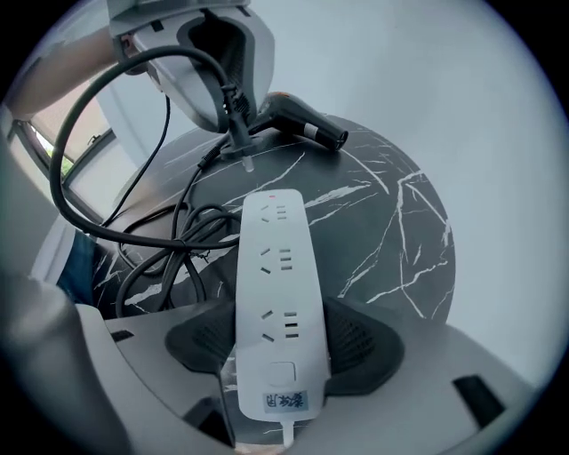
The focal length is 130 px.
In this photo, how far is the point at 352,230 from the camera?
13.7 cm

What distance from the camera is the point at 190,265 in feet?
0.35

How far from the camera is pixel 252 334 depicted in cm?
6.8

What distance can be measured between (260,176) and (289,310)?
0.17 meters

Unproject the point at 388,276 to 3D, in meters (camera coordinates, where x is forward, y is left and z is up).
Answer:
(0.109, -0.105, -0.047)

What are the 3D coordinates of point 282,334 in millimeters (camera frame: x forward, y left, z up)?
(67, 1, -62)

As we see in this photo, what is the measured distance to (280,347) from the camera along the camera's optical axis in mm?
63

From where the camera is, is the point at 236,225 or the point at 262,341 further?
the point at 236,225

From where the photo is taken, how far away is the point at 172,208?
16.3 cm

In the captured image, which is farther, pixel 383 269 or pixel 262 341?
pixel 383 269

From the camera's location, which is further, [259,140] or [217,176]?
[217,176]

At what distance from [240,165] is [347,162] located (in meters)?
0.18

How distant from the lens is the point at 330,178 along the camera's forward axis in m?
0.18

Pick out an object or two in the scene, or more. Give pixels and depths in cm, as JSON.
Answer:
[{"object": "power strip", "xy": [274, 292], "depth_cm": 8.1}, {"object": "plug", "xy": [237, 140], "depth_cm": 7.6}]

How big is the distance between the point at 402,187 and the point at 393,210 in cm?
7.1

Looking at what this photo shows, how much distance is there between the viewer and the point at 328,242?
131 mm

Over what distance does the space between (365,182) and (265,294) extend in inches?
8.01

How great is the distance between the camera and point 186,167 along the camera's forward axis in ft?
0.71
